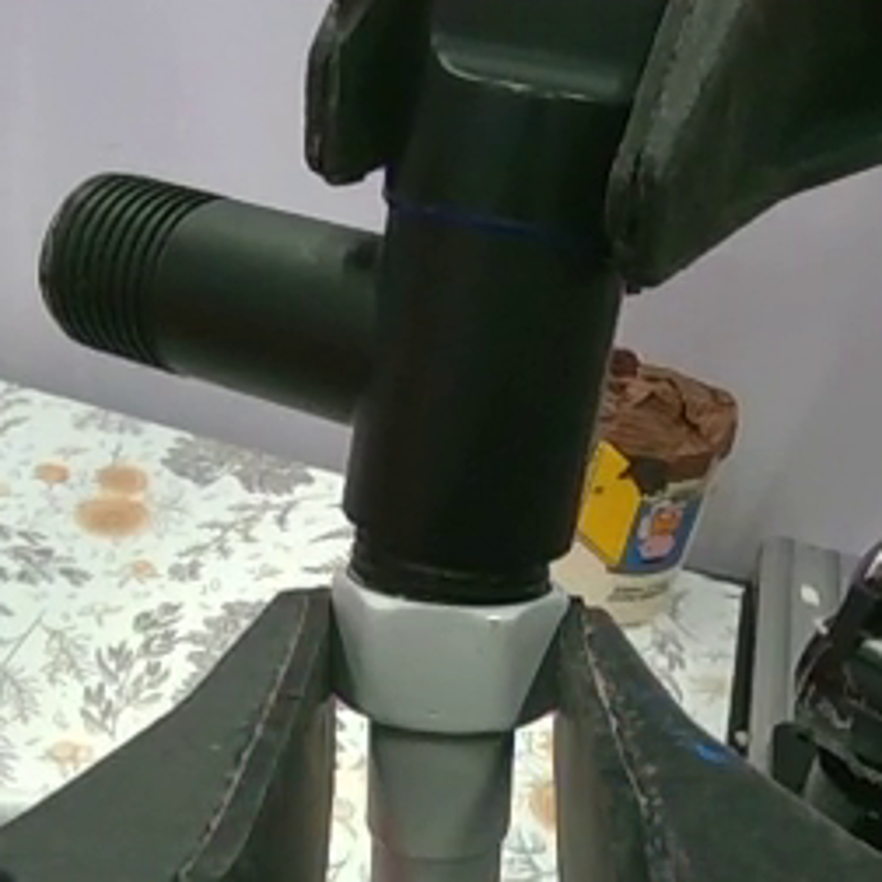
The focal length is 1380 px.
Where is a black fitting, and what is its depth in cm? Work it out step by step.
Pixel: (173, 278)
Opposite edges: (189, 375), (232, 202)
Apparent size = sqrt((232 - 189)^2 + (375 - 202)^2) = 178 px
Physical size: about 1.8 cm
Distance = focal length * physical size / apparent size = 1380 * 1.8 / 178 = 14.0 cm
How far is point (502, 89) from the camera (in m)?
0.118
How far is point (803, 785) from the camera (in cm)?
58.0
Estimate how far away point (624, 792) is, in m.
0.091
